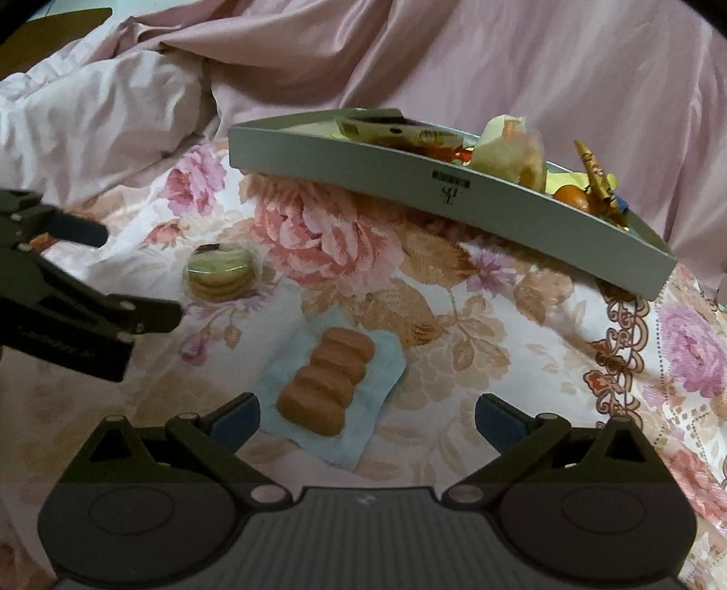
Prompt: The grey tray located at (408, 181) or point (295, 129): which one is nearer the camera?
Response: The grey tray located at (408, 181)

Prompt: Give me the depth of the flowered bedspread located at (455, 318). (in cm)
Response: 22.5 centimeters

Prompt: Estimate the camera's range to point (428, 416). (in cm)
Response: 16.9 centimeters

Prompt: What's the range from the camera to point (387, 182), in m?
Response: 0.204 meters

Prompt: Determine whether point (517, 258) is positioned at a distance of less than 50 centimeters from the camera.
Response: Yes

